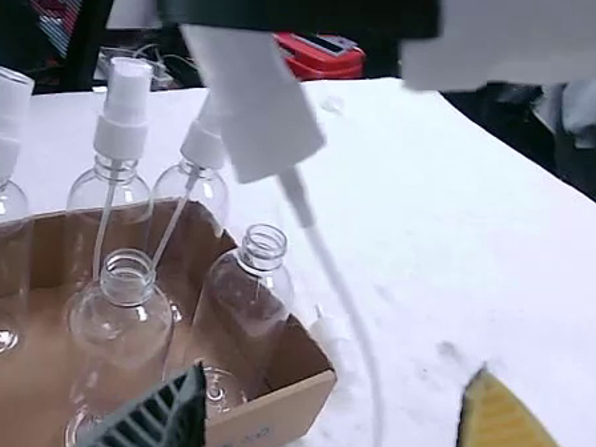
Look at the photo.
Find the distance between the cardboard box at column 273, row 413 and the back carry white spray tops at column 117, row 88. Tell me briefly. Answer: Around 17 centimetres.
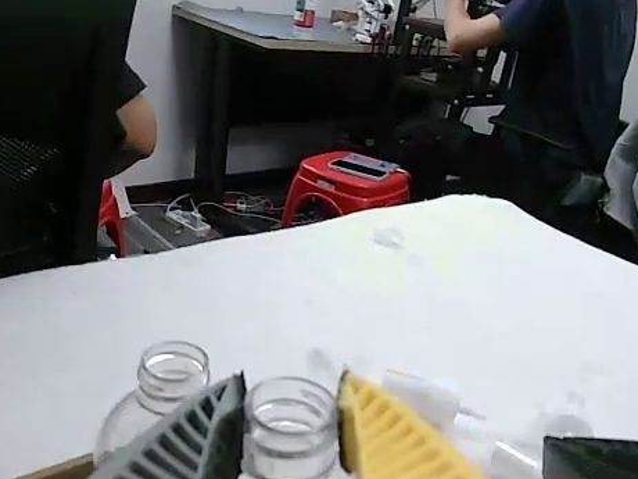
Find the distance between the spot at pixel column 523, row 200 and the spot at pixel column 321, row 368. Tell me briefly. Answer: Around 140 centimetres.
